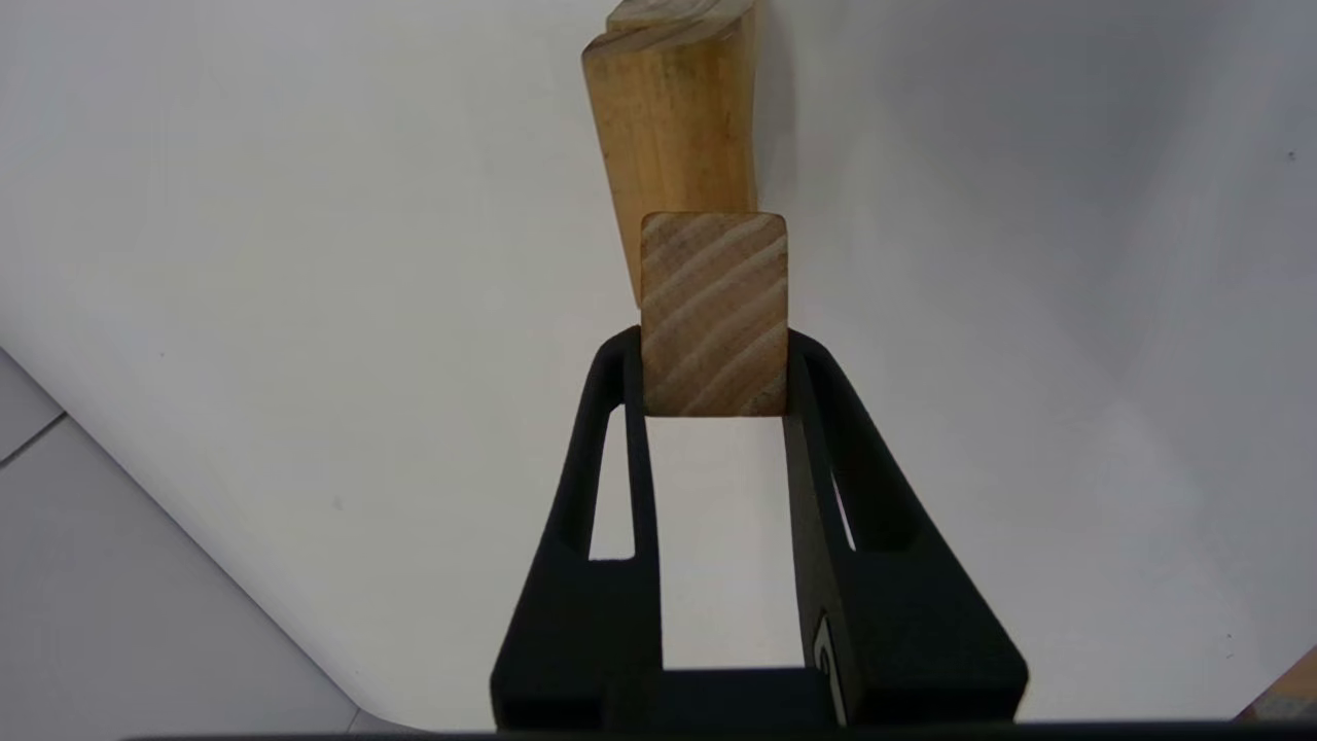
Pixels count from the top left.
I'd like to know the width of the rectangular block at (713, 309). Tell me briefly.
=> I'd say 2.4 cm.
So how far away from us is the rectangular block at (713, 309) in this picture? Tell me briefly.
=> 11.0 cm, roughly.
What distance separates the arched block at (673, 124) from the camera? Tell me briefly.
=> It's roughly 12.5 cm from the lens.
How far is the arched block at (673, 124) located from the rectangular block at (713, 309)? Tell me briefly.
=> Best guess: 4.0 cm.
